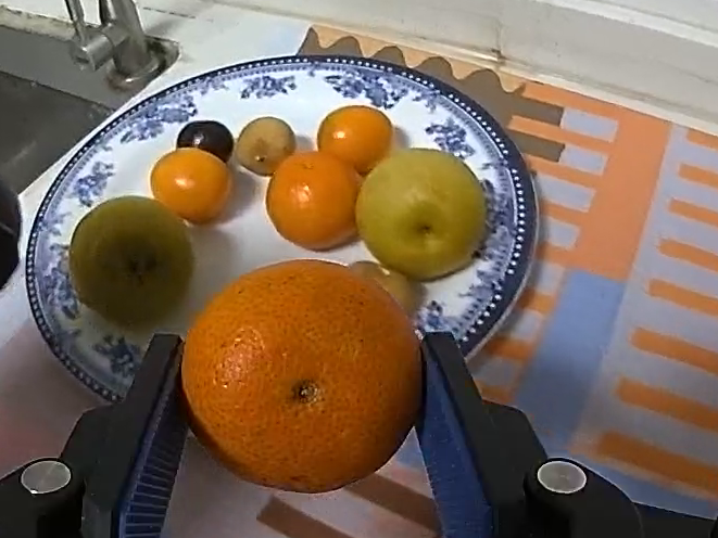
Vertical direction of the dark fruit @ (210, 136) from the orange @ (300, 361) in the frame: up
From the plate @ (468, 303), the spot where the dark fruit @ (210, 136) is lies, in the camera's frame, 10.2 cm left, 6.3 cm up and 7.4 cm forward.
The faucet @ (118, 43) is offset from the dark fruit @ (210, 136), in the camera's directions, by 7.3 cm left, 6.4 cm up and 9.9 cm forward.
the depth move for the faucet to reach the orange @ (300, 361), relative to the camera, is closer
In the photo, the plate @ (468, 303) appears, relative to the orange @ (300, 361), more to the right.
